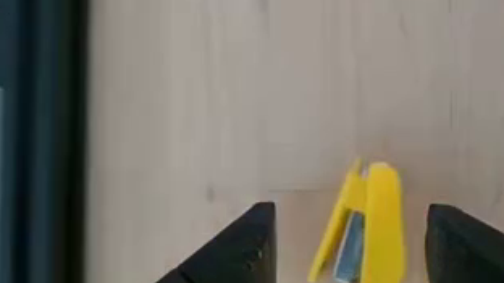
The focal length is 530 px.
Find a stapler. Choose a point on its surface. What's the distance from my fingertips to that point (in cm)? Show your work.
Where the fingertips would meet: at (347, 220), depth ≈ 11.0 cm
Stapler: at (364, 225), depth ≈ 13.9 cm
Forward = object depth - fingertip depth = 13.9 - 11.0 = 2.9 cm
Right of the fingertips ≈ 0.7 cm
Down from the fingertips ≈ 0.7 cm
Total distance = √(forward² + right² + down²) = √(2.9² + 0.7² + 0.7²) = 3.1 cm
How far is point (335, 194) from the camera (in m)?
0.156
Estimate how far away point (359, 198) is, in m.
0.140
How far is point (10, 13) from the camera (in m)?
0.165
